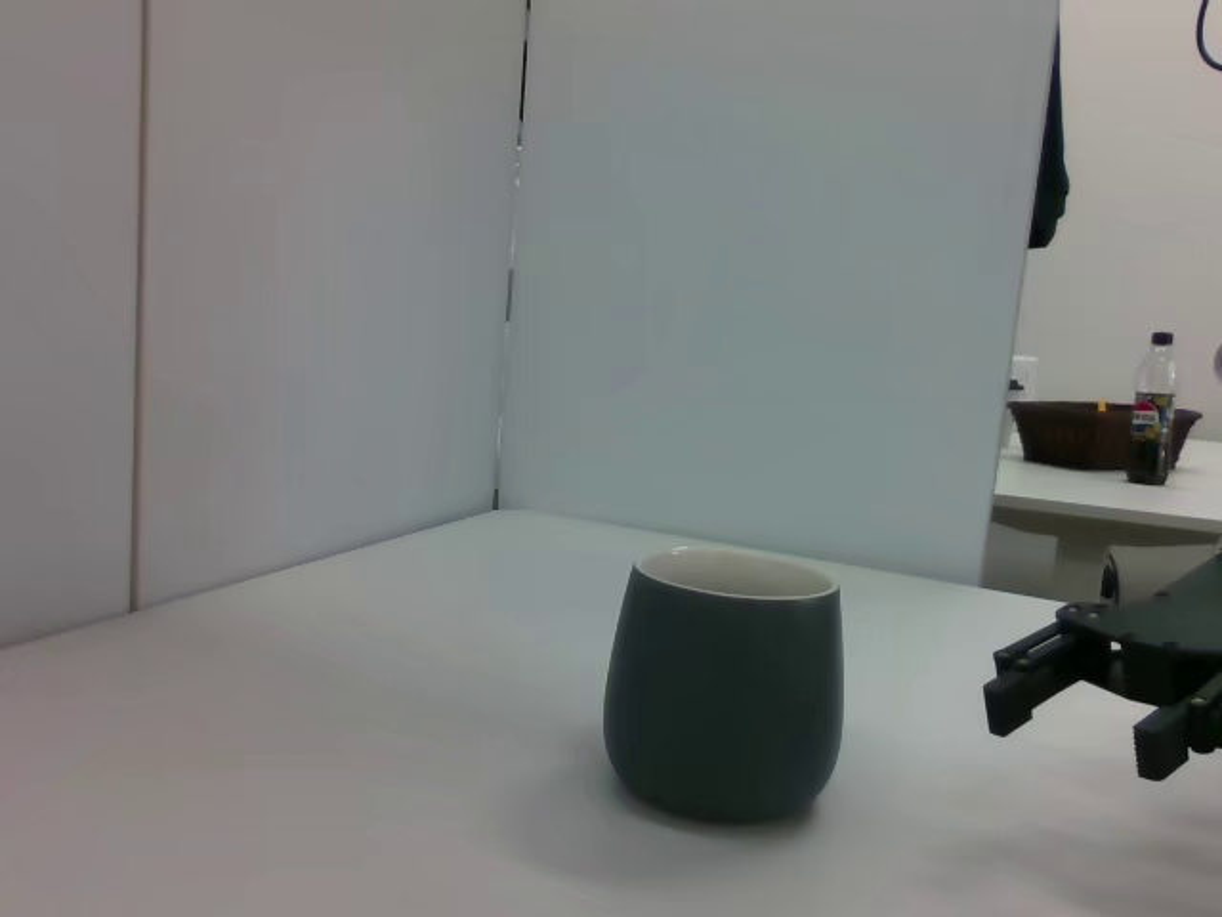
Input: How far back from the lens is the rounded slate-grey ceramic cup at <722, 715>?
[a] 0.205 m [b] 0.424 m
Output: b
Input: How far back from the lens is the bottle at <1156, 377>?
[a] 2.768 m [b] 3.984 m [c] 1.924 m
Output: c
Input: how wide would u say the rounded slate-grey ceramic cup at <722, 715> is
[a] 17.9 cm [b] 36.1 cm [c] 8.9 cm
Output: c
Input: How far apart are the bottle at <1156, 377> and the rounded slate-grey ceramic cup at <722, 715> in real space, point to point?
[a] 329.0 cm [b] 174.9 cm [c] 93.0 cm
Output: b
